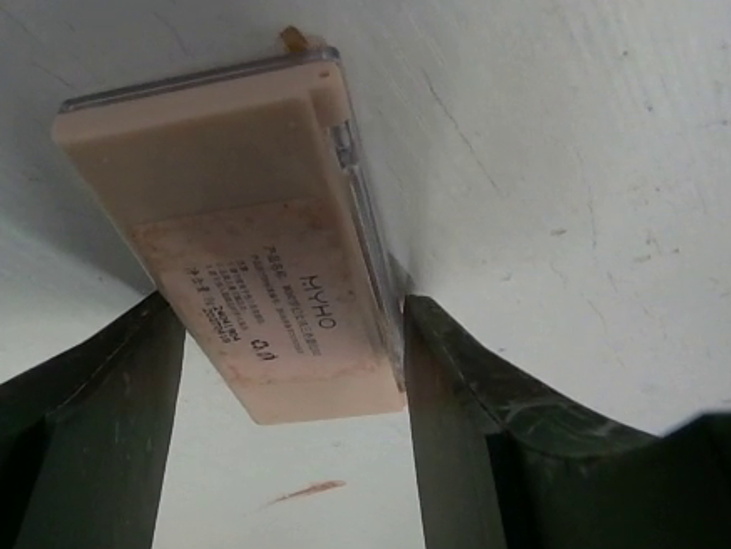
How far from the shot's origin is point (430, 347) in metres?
0.114

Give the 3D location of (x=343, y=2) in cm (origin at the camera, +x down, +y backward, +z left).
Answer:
(-4.0, -9.3, 0.3)

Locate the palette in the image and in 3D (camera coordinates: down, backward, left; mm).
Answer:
(238,226), at (-8, -111, 22)

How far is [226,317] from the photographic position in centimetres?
13.3

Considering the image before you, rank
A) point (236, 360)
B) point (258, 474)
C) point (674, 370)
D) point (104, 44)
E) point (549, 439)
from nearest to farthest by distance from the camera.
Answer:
point (549, 439)
point (104, 44)
point (236, 360)
point (674, 370)
point (258, 474)

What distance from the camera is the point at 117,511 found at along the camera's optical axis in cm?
10.0

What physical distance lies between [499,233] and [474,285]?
18 millimetres

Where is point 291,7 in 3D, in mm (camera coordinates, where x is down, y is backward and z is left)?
(-39, -93, 11)

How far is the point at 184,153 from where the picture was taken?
0.098 meters

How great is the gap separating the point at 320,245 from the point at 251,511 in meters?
0.179

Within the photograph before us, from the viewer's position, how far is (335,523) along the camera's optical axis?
0.917 feet

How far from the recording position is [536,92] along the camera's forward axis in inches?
4.35

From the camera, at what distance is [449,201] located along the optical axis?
13.0 centimetres

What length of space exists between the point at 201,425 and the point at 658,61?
0.154m

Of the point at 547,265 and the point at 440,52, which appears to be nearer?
the point at 440,52

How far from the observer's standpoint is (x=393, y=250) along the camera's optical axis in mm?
140

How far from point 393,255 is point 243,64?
5.7cm

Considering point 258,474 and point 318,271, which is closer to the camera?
point 318,271
